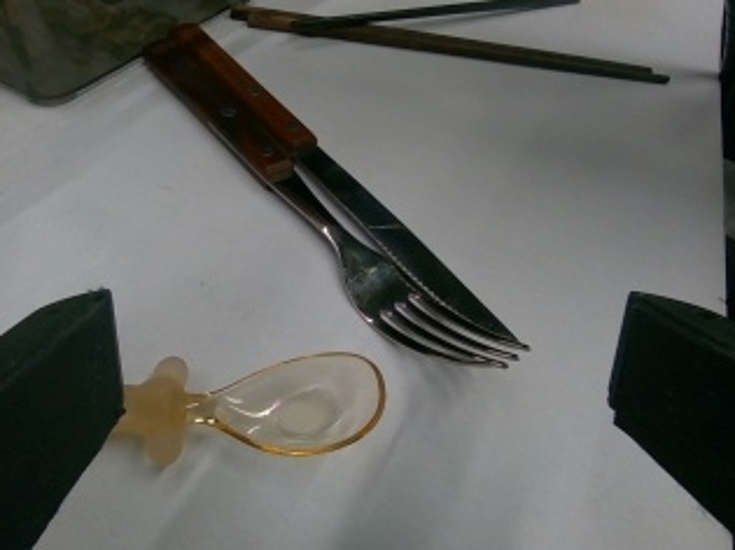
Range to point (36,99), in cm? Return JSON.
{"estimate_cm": 18.8}
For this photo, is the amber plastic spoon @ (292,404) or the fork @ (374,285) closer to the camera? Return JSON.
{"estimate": "amber plastic spoon"}
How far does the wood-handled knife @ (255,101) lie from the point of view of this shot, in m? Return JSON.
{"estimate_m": 0.206}
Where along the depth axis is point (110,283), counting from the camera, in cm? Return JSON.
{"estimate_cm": 15.0}
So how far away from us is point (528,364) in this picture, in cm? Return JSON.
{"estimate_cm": 16.7}
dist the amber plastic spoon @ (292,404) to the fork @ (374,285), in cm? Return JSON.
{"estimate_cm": 5.0}
